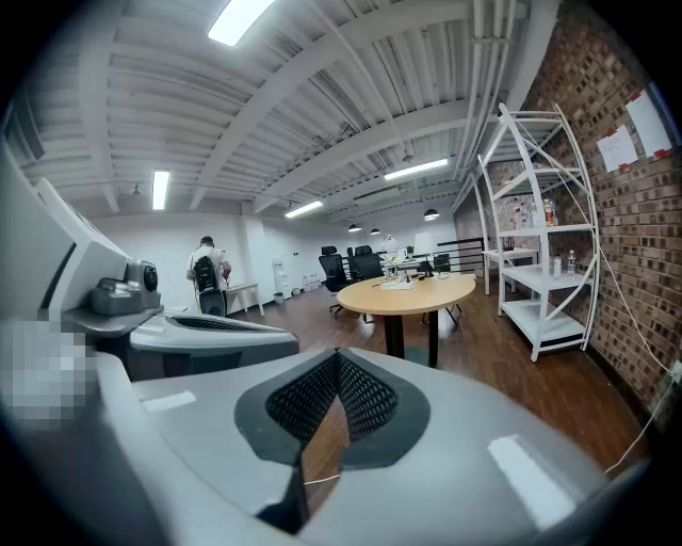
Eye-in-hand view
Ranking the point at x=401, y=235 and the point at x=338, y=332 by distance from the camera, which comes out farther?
the point at x=401, y=235
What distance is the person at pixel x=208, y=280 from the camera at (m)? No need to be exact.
1.6 metres
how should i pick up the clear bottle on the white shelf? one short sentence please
grip it gently around the middle and lift it straight up so it doesn't tip or get crushed.
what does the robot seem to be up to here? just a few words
facing a room, gripping nothing
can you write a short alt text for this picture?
a fisheye view of an office with a round wooden table, black chairs and white shelves by a brick wall.
